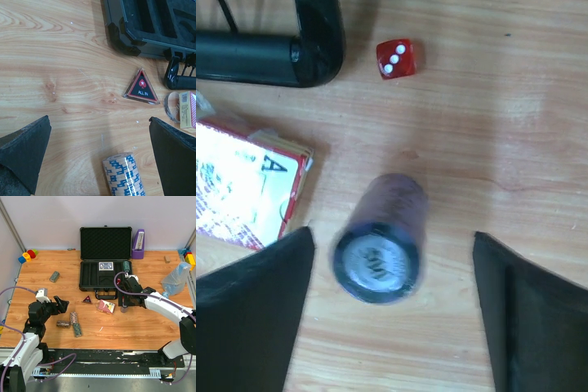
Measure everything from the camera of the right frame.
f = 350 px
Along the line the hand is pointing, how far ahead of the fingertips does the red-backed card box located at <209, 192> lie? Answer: 4.0 centimeters
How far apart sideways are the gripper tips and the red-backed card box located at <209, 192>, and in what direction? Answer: left: 10.2 centimeters
